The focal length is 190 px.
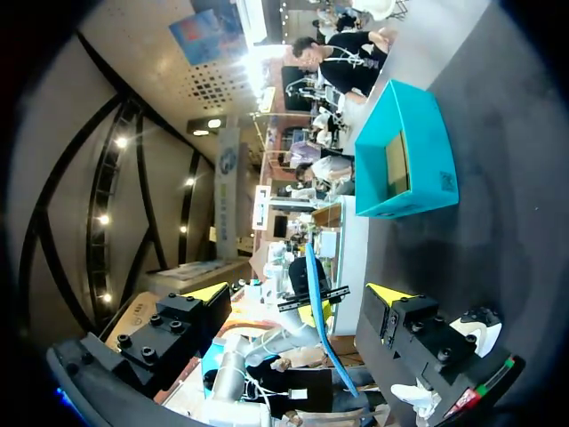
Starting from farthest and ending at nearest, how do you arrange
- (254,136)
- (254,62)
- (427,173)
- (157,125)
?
(254,136), (157,125), (254,62), (427,173)

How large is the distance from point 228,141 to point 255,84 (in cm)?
229.4

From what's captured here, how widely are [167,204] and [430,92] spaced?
675.0 cm

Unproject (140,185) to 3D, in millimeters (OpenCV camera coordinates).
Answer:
(-4581, -968, 3954)

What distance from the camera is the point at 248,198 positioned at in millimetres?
6914

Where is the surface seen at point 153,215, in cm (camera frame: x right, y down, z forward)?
(-449.3, -9.4, 457.7)

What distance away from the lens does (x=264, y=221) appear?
22.722 ft

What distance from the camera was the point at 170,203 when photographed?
528.9 cm

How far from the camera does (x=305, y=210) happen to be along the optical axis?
282.4cm

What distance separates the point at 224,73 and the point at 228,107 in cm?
139.2

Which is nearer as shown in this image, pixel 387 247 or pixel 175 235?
pixel 387 247

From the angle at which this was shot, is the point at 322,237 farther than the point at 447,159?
Yes

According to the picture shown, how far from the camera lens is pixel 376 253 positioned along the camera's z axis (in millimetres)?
742

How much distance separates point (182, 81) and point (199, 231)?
561.8cm

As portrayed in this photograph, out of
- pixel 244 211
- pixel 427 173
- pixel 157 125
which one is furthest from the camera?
pixel 244 211

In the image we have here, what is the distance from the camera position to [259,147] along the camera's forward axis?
666.7 centimetres

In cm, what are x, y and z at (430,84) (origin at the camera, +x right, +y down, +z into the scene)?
(36.8, -37.2, 31.4)

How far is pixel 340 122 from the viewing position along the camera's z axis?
4.12 metres

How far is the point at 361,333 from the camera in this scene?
0.75 metres

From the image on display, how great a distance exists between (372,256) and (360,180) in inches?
14.05

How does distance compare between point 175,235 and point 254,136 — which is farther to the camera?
point 254,136

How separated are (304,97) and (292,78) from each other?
78.5 cm

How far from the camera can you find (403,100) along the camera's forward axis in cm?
30.9
